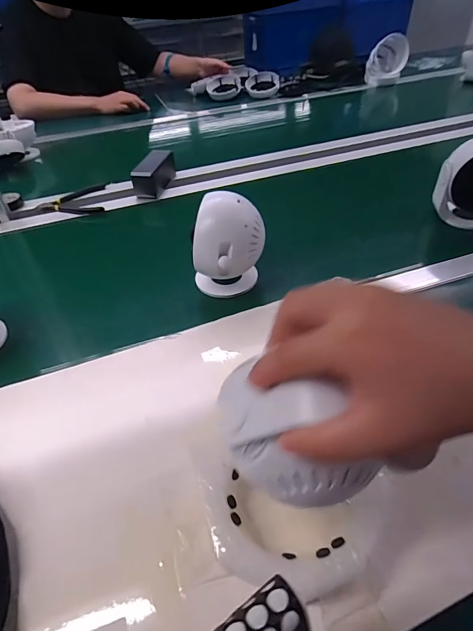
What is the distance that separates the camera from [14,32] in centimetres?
127.4

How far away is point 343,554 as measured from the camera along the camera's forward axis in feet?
0.865

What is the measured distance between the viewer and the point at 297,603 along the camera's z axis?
183mm

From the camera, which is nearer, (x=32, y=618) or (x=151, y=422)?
(x=32, y=618)

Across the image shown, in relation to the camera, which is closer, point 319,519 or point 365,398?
point 365,398

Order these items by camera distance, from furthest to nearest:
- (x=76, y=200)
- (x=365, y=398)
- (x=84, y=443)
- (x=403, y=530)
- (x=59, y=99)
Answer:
1. (x=59, y=99)
2. (x=76, y=200)
3. (x=84, y=443)
4. (x=403, y=530)
5. (x=365, y=398)

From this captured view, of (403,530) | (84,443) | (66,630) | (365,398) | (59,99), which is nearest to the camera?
(365,398)

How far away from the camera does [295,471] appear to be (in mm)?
213

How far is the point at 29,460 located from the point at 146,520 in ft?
0.448

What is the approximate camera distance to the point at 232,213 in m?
0.465

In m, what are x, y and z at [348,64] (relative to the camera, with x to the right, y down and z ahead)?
(0.438, -0.975, 1.448)

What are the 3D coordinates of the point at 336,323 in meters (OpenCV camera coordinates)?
(0.046, 0.004, 0.172)

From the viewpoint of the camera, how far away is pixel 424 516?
311mm

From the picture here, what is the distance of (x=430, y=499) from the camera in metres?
0.318

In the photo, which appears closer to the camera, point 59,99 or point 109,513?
point 109,513

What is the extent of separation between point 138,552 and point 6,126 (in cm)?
108.0

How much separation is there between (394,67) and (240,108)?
0.586m

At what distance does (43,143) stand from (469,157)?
127.2cm

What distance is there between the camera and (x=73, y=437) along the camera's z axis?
1.255 ft

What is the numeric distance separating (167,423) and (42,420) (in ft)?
0.451

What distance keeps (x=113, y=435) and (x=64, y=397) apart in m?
0.081

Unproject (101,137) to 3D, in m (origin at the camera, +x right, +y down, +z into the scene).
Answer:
(-0.607, -0.795, 1.665)

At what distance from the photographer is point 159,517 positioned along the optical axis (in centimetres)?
32.2
